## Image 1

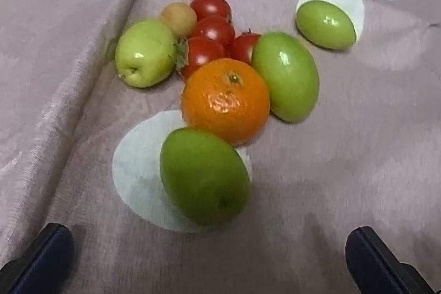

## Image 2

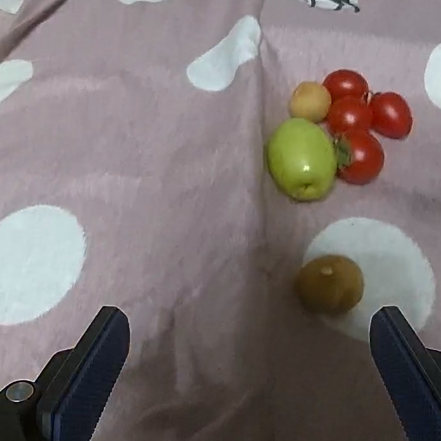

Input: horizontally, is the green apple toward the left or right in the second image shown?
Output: right
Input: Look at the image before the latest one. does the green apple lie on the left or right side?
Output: left
